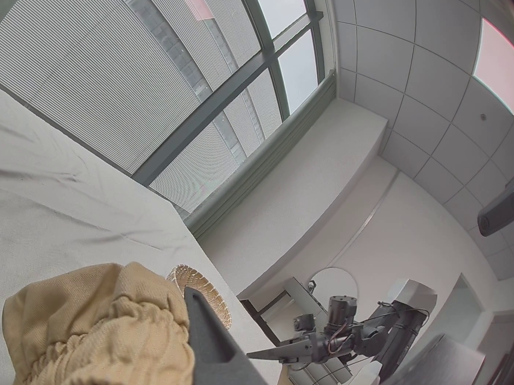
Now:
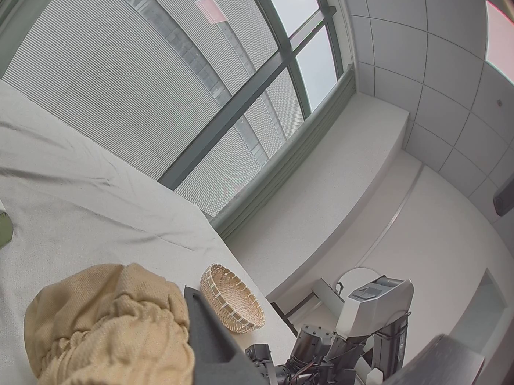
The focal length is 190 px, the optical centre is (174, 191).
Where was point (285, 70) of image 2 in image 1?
[266, 70]
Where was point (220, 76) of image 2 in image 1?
[204, 73]
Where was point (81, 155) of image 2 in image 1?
[47, 148]
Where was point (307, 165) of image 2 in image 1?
[283, 166]
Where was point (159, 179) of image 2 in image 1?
[132, 175]
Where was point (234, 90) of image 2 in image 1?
[215, 87]
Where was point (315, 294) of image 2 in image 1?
[287, 292]
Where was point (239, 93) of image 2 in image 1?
[219, 89]
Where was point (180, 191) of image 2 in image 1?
[153, 188]
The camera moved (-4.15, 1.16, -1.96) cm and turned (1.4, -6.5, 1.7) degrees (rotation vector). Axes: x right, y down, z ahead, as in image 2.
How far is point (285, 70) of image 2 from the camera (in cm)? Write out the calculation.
In image 1: (266, 70)
Lens distortion: too large to triangulate
Depth by eye ≈ 134.8 cm
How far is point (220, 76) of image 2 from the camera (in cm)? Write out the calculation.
In image 1: (204, 73)
Lens distortion: too large to triangulate
Depth by eye ≈ 129.4 cm
